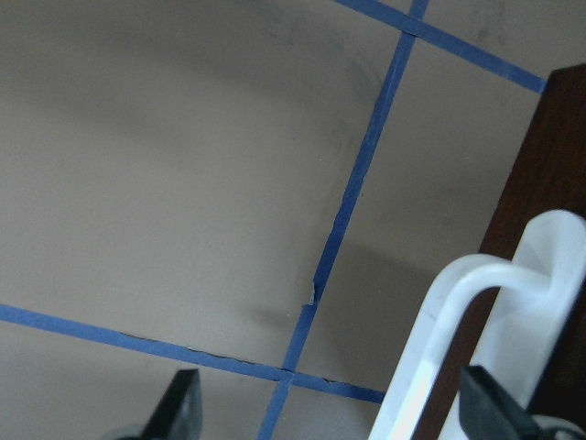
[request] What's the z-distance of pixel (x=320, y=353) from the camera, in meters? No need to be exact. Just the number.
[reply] 0.30
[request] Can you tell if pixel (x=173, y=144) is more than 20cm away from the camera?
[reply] Yes
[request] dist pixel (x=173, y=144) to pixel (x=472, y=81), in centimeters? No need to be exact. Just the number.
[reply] 20
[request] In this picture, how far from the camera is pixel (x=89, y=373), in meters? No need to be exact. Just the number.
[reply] 0.27
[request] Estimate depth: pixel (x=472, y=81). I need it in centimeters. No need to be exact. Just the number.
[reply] 28
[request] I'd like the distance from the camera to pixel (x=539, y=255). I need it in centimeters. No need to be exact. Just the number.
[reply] 15
